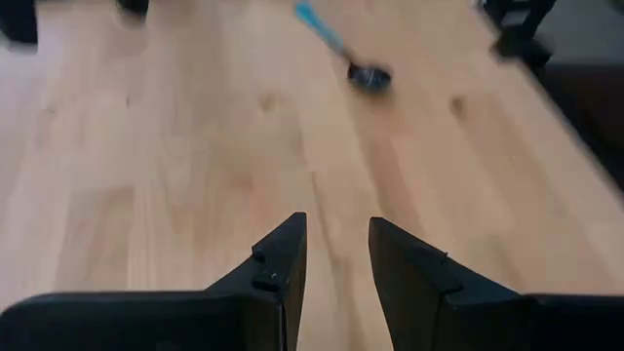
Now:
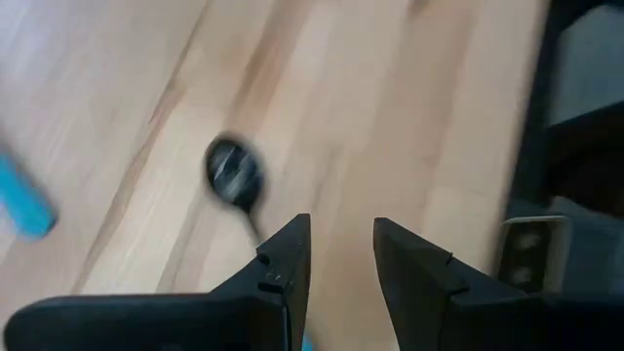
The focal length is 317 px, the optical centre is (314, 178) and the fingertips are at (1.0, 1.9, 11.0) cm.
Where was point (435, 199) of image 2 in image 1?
[592, 236]
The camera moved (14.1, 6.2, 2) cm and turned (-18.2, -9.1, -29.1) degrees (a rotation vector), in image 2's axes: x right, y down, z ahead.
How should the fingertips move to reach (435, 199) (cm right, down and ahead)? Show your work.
Same point in image 1: (592, 236)
Lens distortion: small
Corrected for the turn = (592, 236) rotated by (18.2, 9.1, 29.1) degrees = (618, 290)
Parallax in x = 618 - 435 = 183 px
Pixels from centre = 618 - 314 = 304 px
Depth = (focal length * move right - pixels from centre * move ahead) / parallax = (317 * 14.1 - 304 * 2) / 183 = (4469.7 - 608) / 183 = 3861.7 / 183 = 21.1 cm
Right of the camera = (x - centre x) * depth / focal length = (435 - 314) * 21.1 / 317 = 8.1 cm
Down from the camera = (y - centre y) * depth / focal length = (199 - 178) * 21.1 / 317 = 1.4 cm
From the fingertips = (right, down, depth) - fingertips = (8.1, 1.4, 21.1) - (1.0, 1.9, 11.0) = (7.1, -0.5, 10.1) cm
Between the fingers? no
